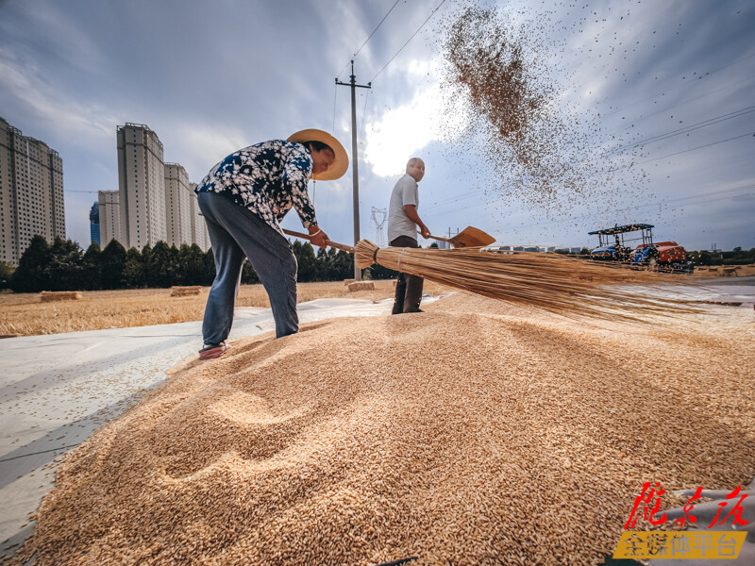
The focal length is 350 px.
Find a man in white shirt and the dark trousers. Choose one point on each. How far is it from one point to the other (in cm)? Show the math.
Man in white shirt: pixel (407, 233), depth ~ 375.1 cm
Dark trousers: pixel (407, 283), depth ~ 354.9 cm
Difference in the image plane ~ 53.9 cm
Depth difference = 375.1 - 354.9 = 20.2 cm
Distance = sqrt(difference in the image plane**2 + depth difference**2) = sqrt(53.9**2 + 20.2**2) = 57.6 cm
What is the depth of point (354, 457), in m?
1.379
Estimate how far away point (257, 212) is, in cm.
252.6
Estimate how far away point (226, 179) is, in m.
2.525
